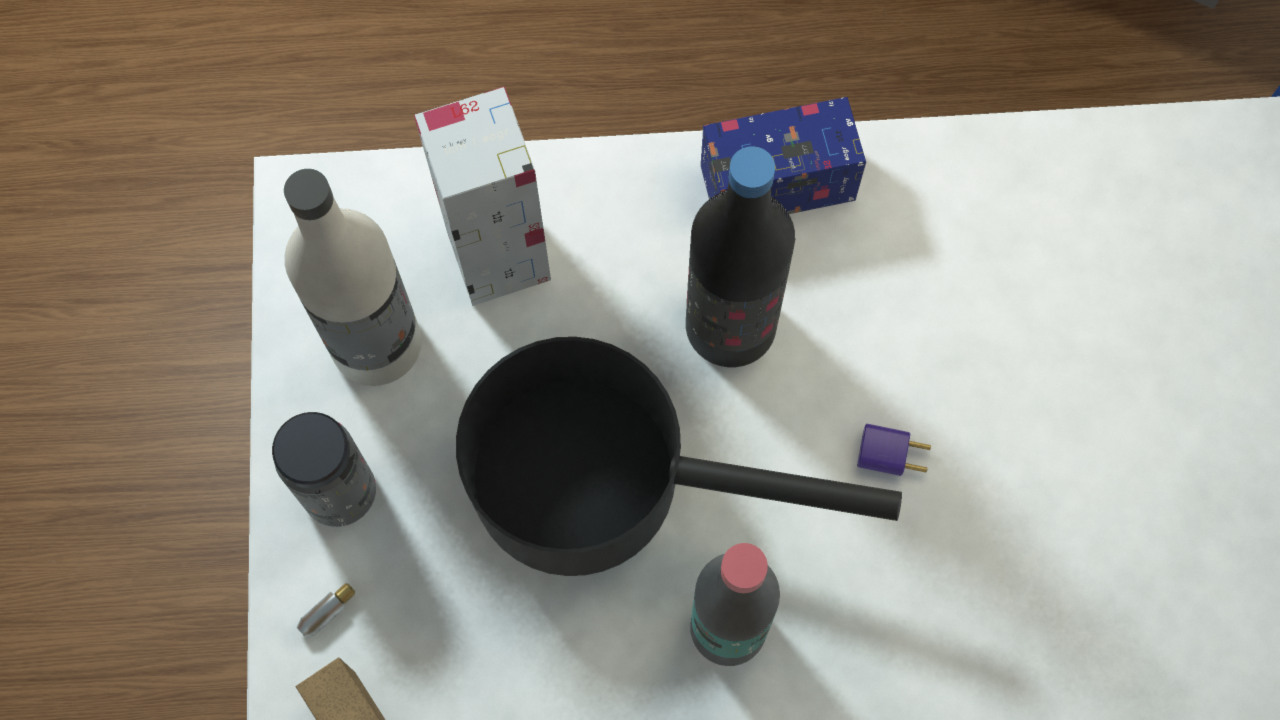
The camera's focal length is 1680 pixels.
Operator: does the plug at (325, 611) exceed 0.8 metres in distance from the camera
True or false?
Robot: True
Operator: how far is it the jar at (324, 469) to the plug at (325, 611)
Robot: ~0.14 metres
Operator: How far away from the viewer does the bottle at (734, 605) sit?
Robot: ~1.14 metres
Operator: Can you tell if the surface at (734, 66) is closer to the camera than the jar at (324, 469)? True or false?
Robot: False
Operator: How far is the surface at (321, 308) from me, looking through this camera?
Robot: ~1.22 metres
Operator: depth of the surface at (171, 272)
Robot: ~2.41 metres
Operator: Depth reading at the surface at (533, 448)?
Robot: ~1.36 metres
